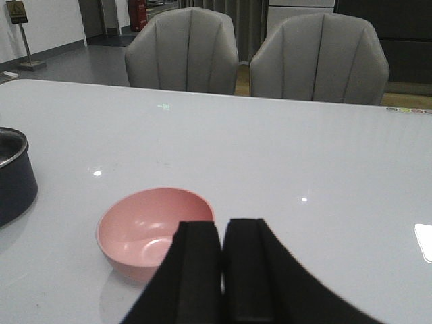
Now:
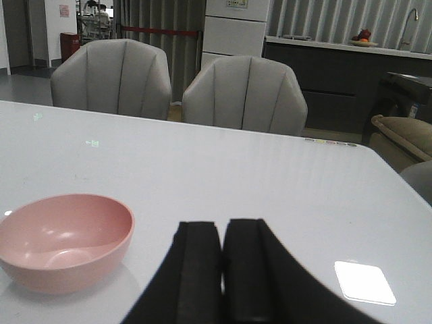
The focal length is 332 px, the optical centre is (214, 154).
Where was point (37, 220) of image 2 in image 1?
[130, 213]
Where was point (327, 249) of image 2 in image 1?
[409, 242]
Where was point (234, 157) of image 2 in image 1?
[307, 135]
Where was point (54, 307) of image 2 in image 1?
hidden
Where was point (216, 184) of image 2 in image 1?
[288, 167]
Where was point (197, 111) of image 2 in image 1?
[265, 79]
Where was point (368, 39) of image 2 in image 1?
out of view
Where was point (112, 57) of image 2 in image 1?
[179, 28]
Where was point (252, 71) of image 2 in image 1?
[325, 31]
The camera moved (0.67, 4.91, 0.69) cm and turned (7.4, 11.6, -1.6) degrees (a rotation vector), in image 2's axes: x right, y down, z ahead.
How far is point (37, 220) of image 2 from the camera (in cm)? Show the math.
Match in image 1: (130, 213)
Lens distortion: small
Without the rotation = (130, 213) rotated by (-7.4, -11.6, 1.6) degrees = (47, 262)
Shift in y = 262 − 220 = 42 px
Pixels from centre = 262 − 154 = 108 px
Depth = (focal length × move down − pixels from centre × move ahead) ÷ shift = (332 × 4.91 − 108 × 0.69) ÷ 42 = (1630.12 − 74.52) ÷ 42 = 1555.6 ÷ 42 = 37.0 cm
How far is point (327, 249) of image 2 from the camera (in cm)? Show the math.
Match in image 1: (409, 242)
Lens distortion: small
Without the rotation = (409, 242) rotated by (-7.4, -11.6, 1.6) degrees = (330, 284)
Shift in y = 284 − 249 = 35 px
Pixels from centre = 284 − 154 = 130 px
Depth = (focal length × move down − pixels from centre × move ahead) ÷ shift = (332 × 4.91 − 130 × 0.69) ÷ 35 = (1630.12 − 89.7) ÷ 35 = 1540.42 ÷ 35 = 44.0 cm
